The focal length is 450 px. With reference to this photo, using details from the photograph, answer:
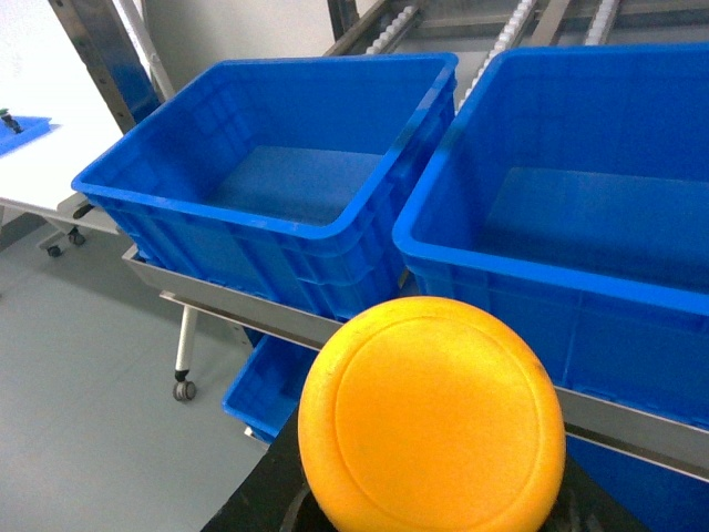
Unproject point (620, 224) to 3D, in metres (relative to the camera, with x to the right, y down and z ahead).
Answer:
(0.301, -0.061, 0.505)

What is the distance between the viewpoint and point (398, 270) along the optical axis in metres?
0.506

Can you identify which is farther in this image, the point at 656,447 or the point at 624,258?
the point at 624,258

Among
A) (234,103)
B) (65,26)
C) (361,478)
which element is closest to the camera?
(361,478)

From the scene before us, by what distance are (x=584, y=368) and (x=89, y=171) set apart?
0.630 m

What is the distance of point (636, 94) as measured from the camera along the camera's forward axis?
0.465 metres

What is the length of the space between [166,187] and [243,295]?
24.9cm

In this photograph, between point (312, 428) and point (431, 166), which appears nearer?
point (312, 428)

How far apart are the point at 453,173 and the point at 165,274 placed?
450mm

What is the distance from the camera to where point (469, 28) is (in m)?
1.089

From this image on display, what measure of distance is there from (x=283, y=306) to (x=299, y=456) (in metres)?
0.473

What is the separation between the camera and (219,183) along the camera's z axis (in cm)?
76.4

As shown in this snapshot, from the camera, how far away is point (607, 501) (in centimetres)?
6.4

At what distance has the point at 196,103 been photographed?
0.693 metres

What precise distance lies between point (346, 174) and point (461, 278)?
404mm

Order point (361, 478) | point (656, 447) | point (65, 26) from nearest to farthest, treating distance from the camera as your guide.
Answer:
point (361, 478), point (656, 447), point (65, 26)

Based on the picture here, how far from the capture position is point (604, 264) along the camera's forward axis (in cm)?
48.0

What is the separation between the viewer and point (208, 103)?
71.2 centimetres

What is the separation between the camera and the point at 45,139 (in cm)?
135.5

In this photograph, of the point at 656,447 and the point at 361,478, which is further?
the point at 656,447

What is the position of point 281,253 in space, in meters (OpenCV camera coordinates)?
(-0.079, -0.023, 0.436)

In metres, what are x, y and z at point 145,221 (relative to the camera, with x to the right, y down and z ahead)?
(-0.273, -0.070, 0.550)
